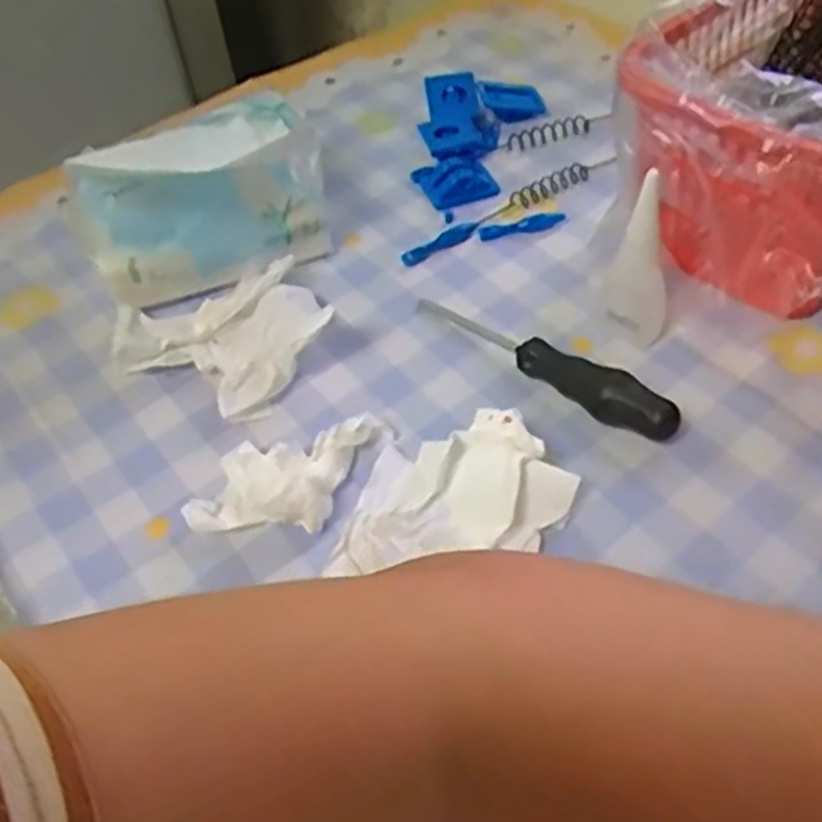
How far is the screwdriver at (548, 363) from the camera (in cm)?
44.0
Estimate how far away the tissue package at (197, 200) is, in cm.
49.5
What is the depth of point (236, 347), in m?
0.439
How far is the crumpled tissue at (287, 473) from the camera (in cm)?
39.1
